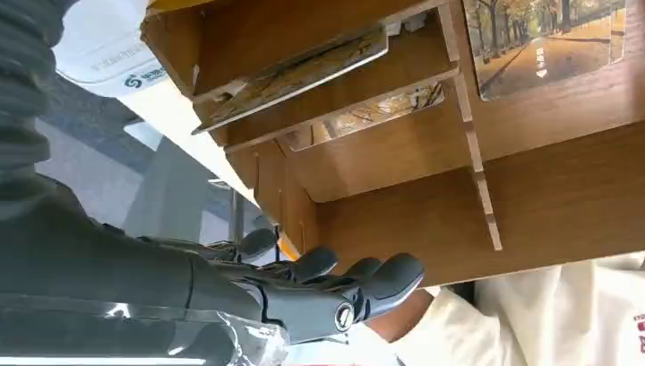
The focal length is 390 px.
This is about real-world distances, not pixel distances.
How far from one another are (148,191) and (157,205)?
86 mm

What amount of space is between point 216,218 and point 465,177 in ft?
7.214

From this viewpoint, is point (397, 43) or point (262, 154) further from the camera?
point (262, 154)

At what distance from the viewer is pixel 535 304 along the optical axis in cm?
59.7

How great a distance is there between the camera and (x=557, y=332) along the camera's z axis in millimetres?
590

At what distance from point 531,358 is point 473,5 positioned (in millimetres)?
572

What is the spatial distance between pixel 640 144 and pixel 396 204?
122 millimetres

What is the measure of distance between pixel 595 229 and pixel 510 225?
1.41 inches

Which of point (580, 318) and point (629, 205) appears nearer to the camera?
point (629, 205)

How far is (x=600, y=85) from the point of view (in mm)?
188

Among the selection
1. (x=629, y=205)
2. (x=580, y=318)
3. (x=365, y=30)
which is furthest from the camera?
(x=580, y=318)

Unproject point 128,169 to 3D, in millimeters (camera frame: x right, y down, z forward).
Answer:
(-860, -62, 1678)

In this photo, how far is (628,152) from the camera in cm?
19.6

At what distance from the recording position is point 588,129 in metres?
0.204

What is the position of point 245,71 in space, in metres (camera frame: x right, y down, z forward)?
(-0.030, -0.044, 0.150)

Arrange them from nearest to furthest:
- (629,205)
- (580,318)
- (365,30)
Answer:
1. (365,30)
2. (629,205)
3. (580,318)

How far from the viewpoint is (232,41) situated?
16.2cm

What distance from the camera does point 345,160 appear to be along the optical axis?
0.739 feet

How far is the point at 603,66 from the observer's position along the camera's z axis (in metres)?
0.182

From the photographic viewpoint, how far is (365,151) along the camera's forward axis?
221mm

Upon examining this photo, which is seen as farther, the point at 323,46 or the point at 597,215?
the point at 597,215

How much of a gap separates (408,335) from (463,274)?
40.3 centimetres

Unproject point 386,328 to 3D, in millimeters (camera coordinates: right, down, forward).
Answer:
(90, 207, 557)
